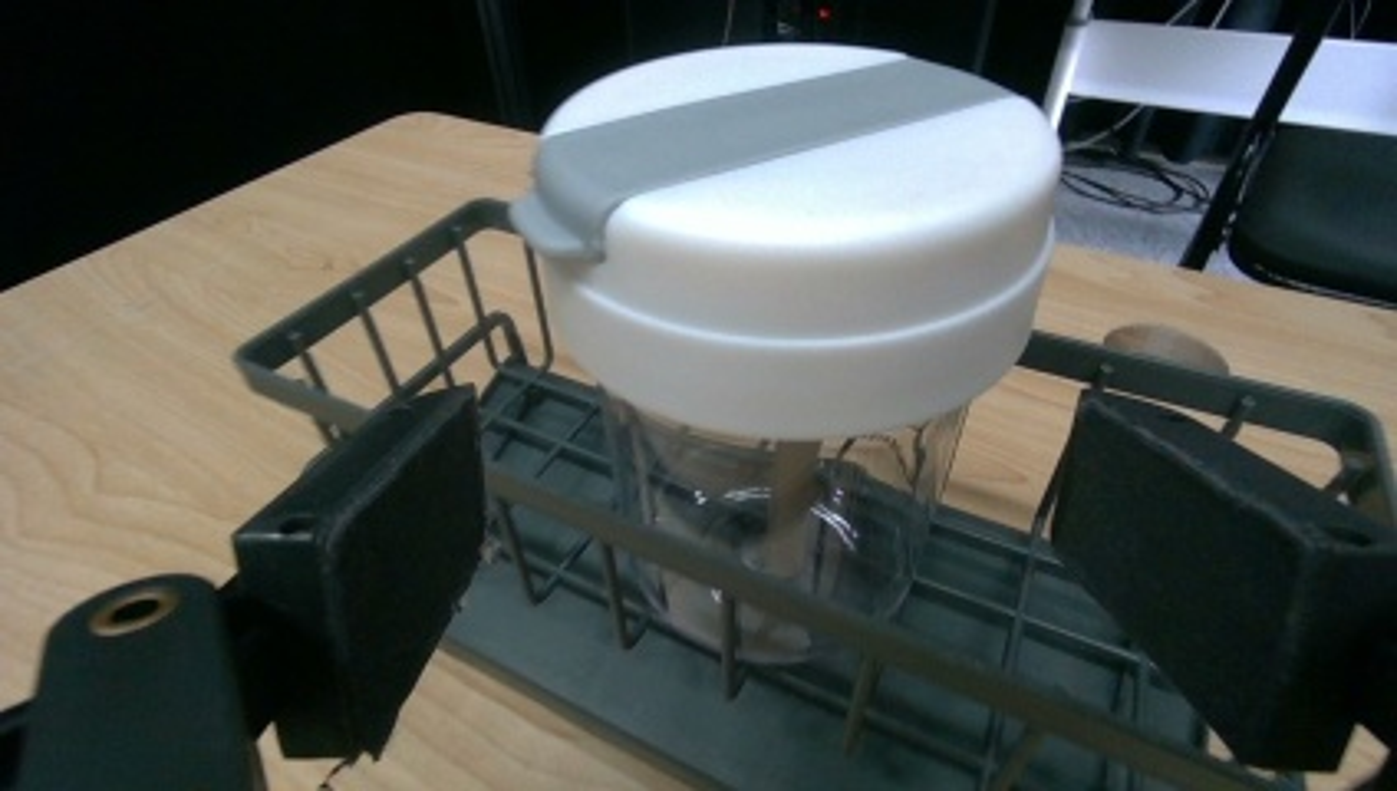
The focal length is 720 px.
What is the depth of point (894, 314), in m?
0.090
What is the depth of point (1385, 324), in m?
0.329
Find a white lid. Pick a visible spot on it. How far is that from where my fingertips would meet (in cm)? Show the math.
Where the fingertips would meet: at (754, 436), depth: about 11.2 cm
White lid: at (798, 215), depth: about 8.8 cm
Forward = object depth - fingertip depth = 8.8 - 11.2 = -2.4 cm
Right of the fingertips: about 0.4 cm
Down from the fingertips: about -2.8 cm
Distance = sqrt(forward^2 + right^2 + down^2) = sqrt((-2.4)^2 + 0.4^2 + (-2.8)^2) = 3.7 cm
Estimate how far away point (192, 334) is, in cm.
35.4
